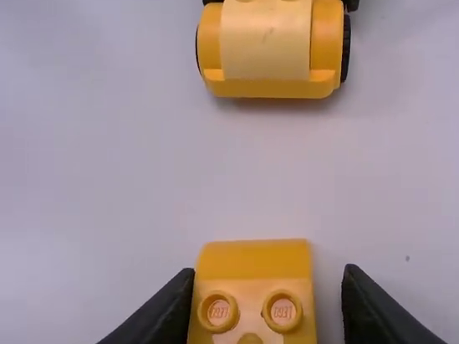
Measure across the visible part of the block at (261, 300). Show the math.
Actual size ≈ 3.1 cm
Endpoints: (192, 300), (313, 300)
Size in pixels = 313 - 192 = 121 px
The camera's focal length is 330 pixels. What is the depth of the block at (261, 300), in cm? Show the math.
Distance from the camera = focal length · actual size / size in pixels = 330 · 3.1 / 121 = 8.5 cm
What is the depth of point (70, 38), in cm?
18.6
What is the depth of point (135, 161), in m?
0.14
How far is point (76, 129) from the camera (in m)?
0.15
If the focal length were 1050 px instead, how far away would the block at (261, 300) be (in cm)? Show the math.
Distance from the camera = focal length · actual size / size in pixels = 1050 · 3.1 / 121 = 26.9 cm
